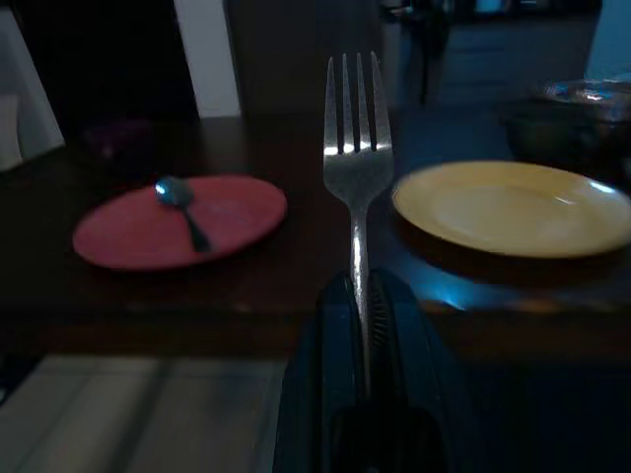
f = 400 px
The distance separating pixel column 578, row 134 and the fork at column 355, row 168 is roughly 44cm.
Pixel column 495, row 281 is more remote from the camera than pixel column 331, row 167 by 17cm.
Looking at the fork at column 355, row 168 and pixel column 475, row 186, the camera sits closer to the fork at column 355, row 168.
